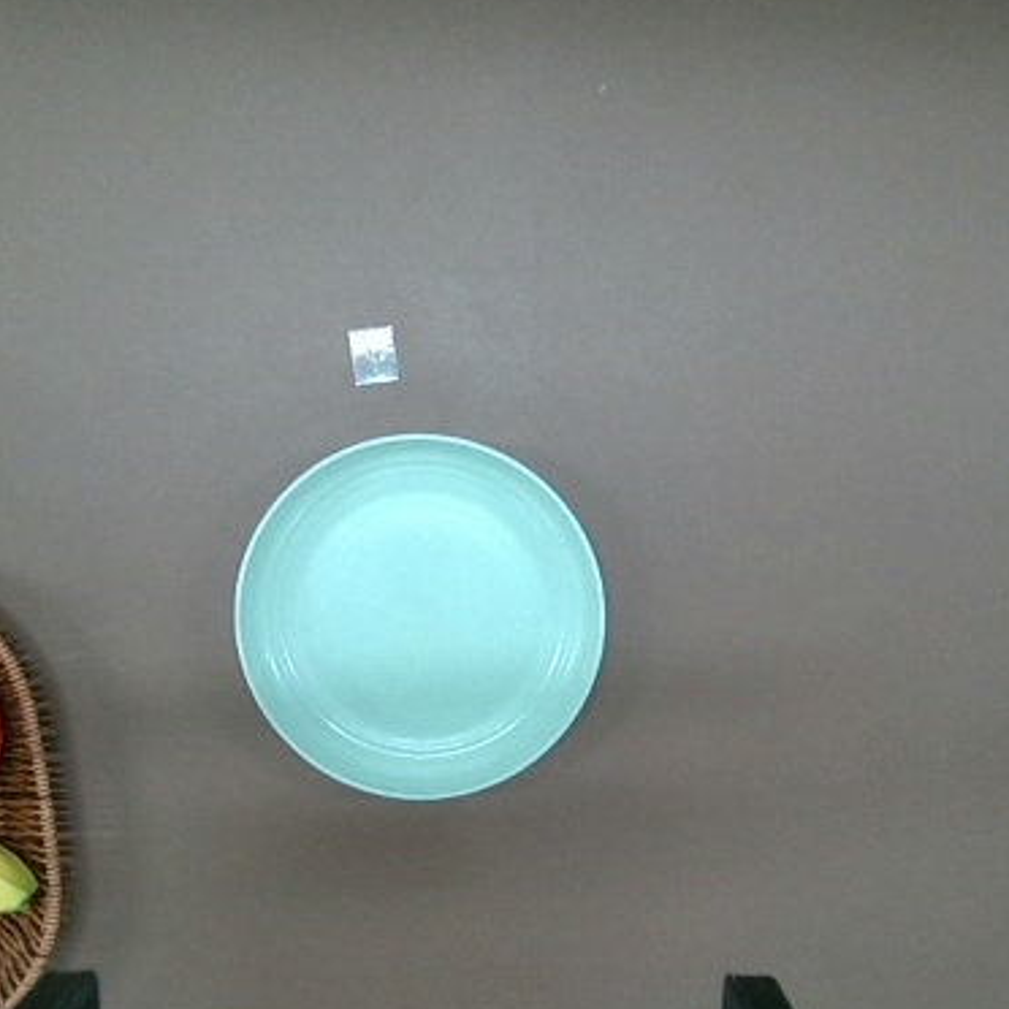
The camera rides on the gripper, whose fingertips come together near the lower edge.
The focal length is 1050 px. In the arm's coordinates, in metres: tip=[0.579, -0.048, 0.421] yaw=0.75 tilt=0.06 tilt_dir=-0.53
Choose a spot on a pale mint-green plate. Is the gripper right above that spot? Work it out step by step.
Pale mint-green plate: pixel (421, 595)
Going straight down, the gripper lands at: (448, 601)
Error right in the picture: about -0.015 m
Error up in the picture: about 0.003 m
Picture right, in the arm's axes = (cos(yaw), sin(yaw)) = (cos(0.75), sin(0.75)) = (0.732, 0.682)
Picture up, in the arm's axes = (-sin(yaw), cos(yaw)) = (-0.682, 0.732)
Move = error right * picture right + error up * picture up = -0.015 * (0.732, 0.682) + 0.003 * (-0.682, 0.732) = (-0.013, -0.008) m
Target = tip + move = (0.579, -0.048) + (-0.013, -0.008) = (0.566, -0.056) m
Distance to move = sqrt((-0.013)^2 + (-0.008)^2) = 0.015 m
Lined up (within 0.02 m)? 0.015 < 0.02, so yes
